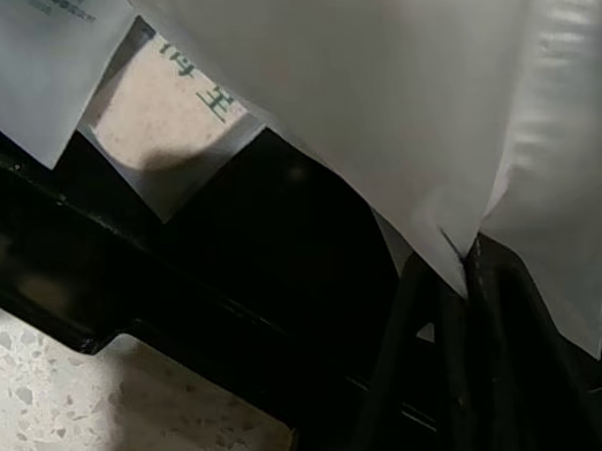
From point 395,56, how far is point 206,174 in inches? 2.3 in
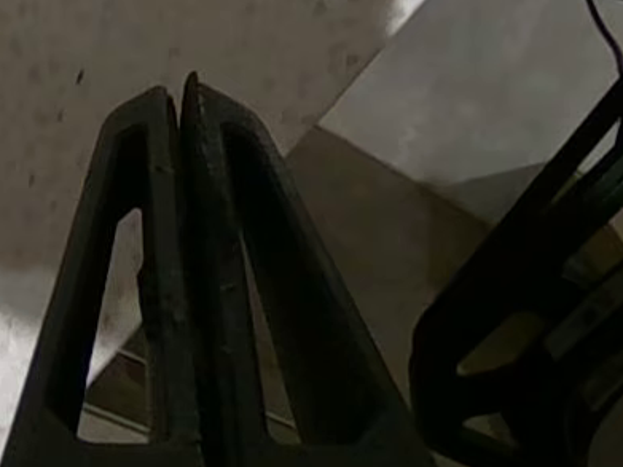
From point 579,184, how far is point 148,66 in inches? 7.5 in
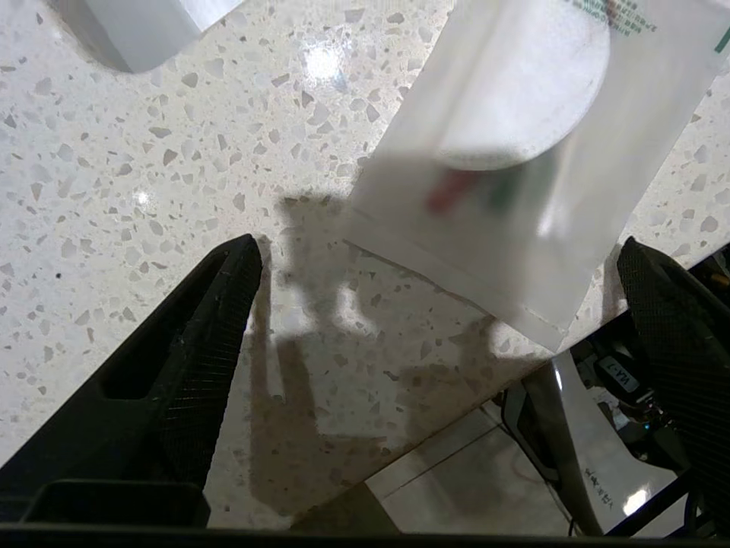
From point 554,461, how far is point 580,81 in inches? 31.8 in
